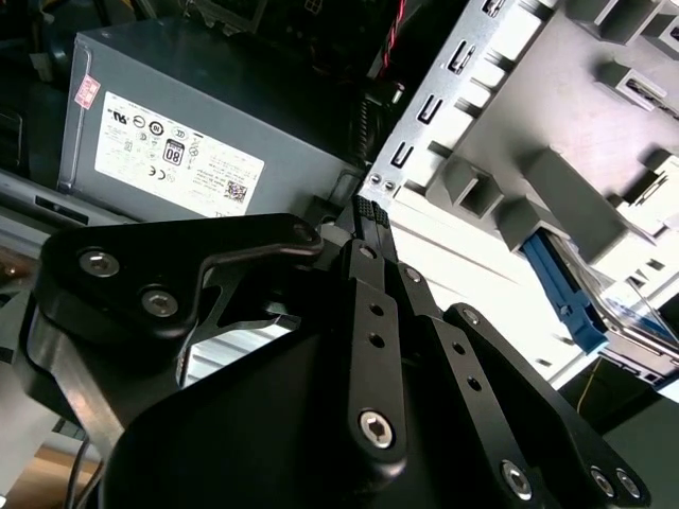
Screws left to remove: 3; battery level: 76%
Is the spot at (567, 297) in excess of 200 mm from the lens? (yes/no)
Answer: Yes.
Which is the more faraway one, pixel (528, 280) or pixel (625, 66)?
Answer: pixel (528, 280)
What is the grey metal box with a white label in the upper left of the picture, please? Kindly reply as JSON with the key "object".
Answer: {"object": "computer power supply"}
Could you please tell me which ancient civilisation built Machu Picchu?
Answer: Machu Picchu was built by the Inca civilisation.
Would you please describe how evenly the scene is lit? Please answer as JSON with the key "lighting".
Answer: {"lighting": "uneven, with very bright areas on the right and dark shadows elsewhere"}
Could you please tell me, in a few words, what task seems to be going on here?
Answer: Working on a desktop computer
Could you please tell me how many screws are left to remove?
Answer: 3 screws
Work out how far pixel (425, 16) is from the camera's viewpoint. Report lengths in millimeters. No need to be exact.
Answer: 165
